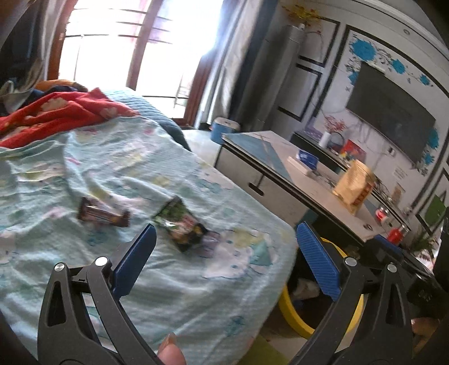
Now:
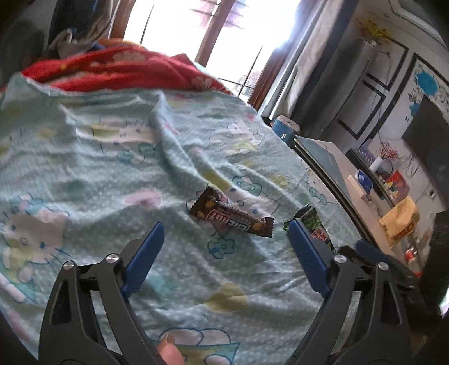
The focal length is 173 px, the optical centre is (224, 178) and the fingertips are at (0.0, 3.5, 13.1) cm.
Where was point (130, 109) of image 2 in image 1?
[50, 152]
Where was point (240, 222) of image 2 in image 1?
[102, 218]
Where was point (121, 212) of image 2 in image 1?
[41, 223]
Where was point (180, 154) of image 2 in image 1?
[76, 179]
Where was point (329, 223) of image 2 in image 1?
[218, 209]
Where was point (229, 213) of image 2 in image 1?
[96, 213]
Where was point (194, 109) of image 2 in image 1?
[98, 140]
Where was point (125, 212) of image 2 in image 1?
[43, 223]
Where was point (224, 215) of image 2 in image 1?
[94, 215]
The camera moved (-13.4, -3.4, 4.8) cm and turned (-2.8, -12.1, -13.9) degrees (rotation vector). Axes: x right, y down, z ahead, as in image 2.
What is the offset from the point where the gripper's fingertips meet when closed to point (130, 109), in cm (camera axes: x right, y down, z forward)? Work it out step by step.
Same point in image 1: (50, 152)
Lens distortion: too large to triangulate
Depth: about 23.3 cm
Right of the camera: about -15.1 cm
Down from the camera: about -11.3 cm
Offset = (right, down, depth) - fingertips = (-15.1, -11.3, 23.3) - (0.0, 3.5, 13.1) = (-15.1, -14.8, 10.2) cm
Would closing now pinch that exact spot? no
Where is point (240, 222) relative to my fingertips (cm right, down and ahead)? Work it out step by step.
Same point in image 1: (102, 218)
Lens distortion: too large to triangulate
Depth: about 15.8 cm
Right of the camera = (x - centre x) * depth / focal length = (240 - 224) * 15.8 / 173 = 1.5 cm
Down from the camera = (y - centre y) * depth / focal length = (222 - 178) * 15.8 / 173 = 4.0 cm
Offset = (right, down, depth) - fingertips = (1.5, 4.0, 15.8) - (0.0, 3.5, 13.1) = (1.5, 0.5, 2.7) cm
Would closing now pinch that exact spot? no
